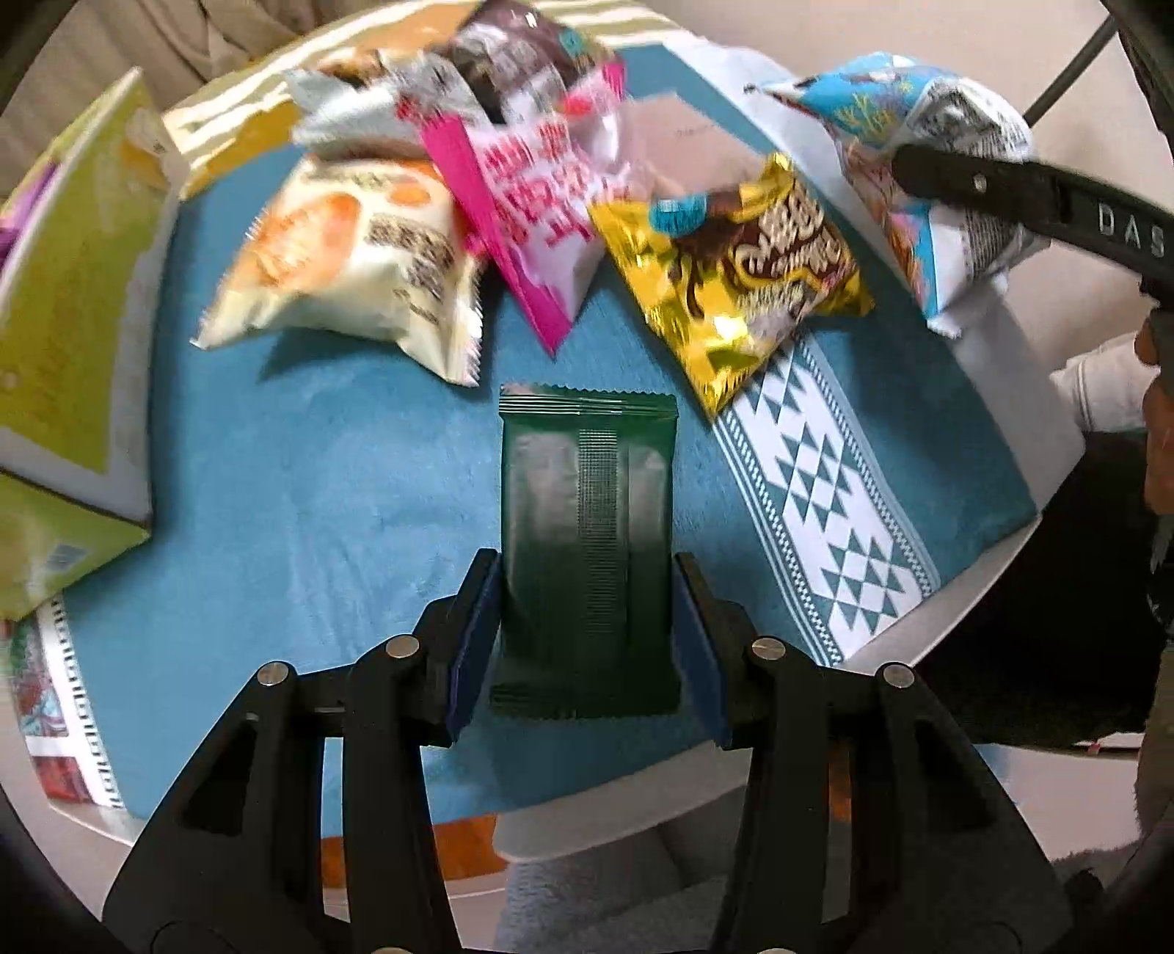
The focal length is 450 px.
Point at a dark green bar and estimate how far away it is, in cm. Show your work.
Location: (588, 514)
Edges: (502, 551), (671, 554)
Span in the image = sqrt((671 - 502)**2 + (554 - 551)**2) = 169 px
True span ~ 4.2 cm
Depth = focal length * true span / span in the image = 450 * 4.2 / 169 = 11.2 cm
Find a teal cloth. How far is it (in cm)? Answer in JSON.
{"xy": [309, 470], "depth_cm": 15.6}
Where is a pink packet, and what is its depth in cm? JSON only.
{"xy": [536, 213], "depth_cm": 14.9}
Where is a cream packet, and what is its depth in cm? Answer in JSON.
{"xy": [345, 257], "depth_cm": 12.6}
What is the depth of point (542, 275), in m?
0.162
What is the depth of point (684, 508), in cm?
16.2
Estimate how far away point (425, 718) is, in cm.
6.0
